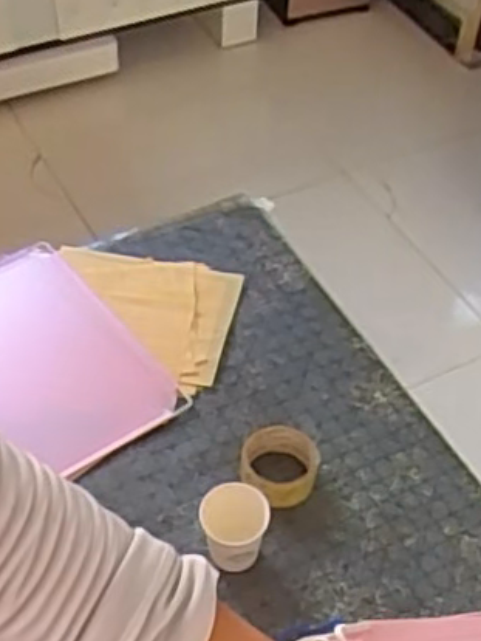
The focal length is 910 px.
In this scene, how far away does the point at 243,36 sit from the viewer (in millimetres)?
2781

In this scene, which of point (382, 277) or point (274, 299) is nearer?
point (274, 299)

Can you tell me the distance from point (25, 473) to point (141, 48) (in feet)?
7.85

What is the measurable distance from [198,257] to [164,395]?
266 mm

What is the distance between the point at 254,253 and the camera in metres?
1.34

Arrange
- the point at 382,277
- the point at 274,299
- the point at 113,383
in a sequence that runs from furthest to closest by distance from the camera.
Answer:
the point at 382,277
the point at 274,299
the point at 113,383

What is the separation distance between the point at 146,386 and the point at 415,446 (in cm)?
34.4

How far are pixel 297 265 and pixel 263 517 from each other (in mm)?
486

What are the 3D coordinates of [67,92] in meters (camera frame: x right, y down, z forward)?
(-0.427, -0.552, 2.396)

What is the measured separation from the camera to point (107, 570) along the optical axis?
1.110ft

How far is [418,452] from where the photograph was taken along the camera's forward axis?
1.10 meters

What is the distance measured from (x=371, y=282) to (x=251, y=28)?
1.08 meters

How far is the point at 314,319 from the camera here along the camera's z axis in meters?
1.26

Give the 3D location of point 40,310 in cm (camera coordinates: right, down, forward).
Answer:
(-26.3, -0.9, 123.1)

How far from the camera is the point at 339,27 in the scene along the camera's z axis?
2.83m

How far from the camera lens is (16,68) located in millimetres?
2444

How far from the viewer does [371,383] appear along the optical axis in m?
1.18

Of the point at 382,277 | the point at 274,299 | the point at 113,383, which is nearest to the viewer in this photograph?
the point at 113,383

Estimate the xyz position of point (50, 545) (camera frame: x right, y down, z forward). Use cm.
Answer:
(-7.2, 8.5, 33.5)

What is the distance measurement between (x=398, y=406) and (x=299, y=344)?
160mm

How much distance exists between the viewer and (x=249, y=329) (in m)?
1.23
